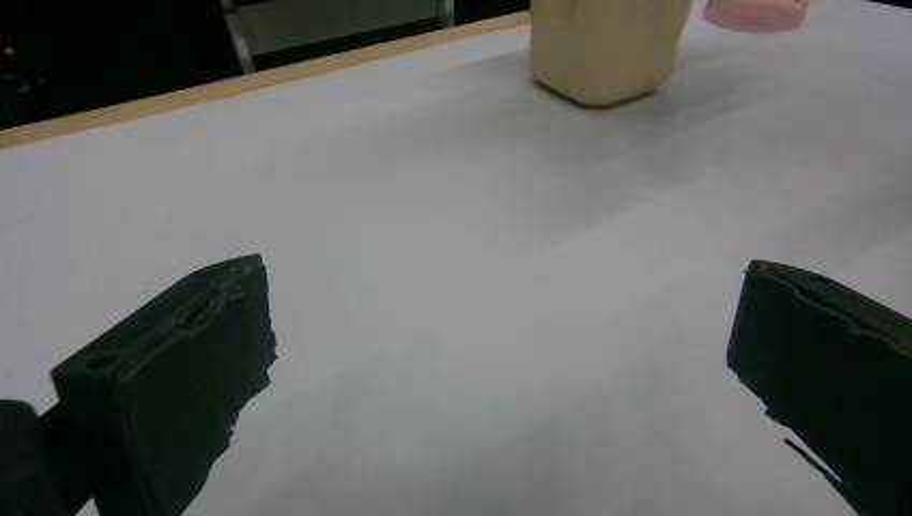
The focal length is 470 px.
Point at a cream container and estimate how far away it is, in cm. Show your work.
Pixel: (609, 50)
Endpoints: (530, 53), (676, 53)
Apparent span = 676 - 530 = 146 px
True span ≈ 9.7 cm
Depth = focal length · true span / apparent span = 470 · 9.7 / 146 = 31.2 cm
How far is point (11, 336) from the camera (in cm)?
18.8
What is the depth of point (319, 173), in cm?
27.1
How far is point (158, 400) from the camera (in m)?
0.060
